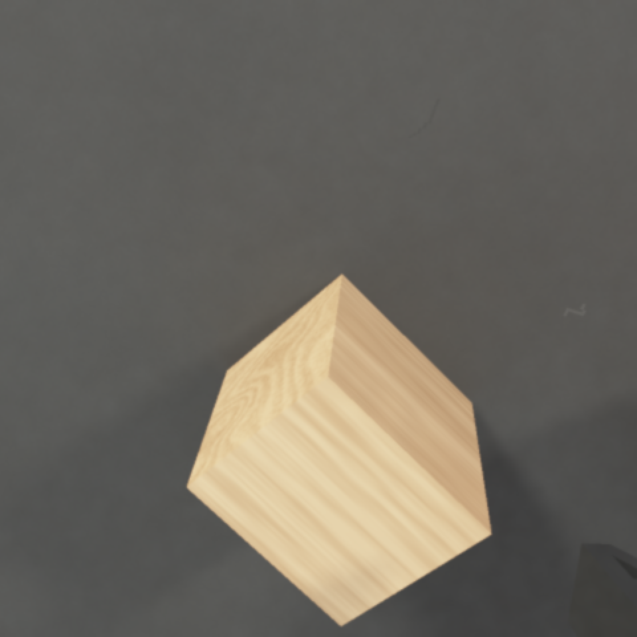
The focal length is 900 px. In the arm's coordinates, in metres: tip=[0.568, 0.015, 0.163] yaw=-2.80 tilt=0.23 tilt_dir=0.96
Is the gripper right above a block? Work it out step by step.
Block: pixel (344, 455)
Spot straight below the gripper: (243, 336)
Offset right in the image: about 0.021 m
Offset up in the image: about 0.002 m
Image right, in the arm's axes = (cos(yaw), sin(yaw)) = (cos(-2.80), sin(-2.80)) = (-0.942, -0.335)
Image up, in the arm's axes = (-sin(yaw), cos(yaw)) = (0.335, -0.942)
Move = offset right * image right + offset up * image up = 0.021 * (-0.942, -0.335) + 0.002 * (0.335, -0.942) = (-0.019, -0.009) m
Target = tip + move = (0.568, 0.015) + (-0.019, -0.009) = (0.549, 0.006) m
Length of the move = sqrt((-0.019)^2 + (-0.009)^2) = 0.021 m
Lined up (within 0.02 m)? 0.021 >= 0.02, so no
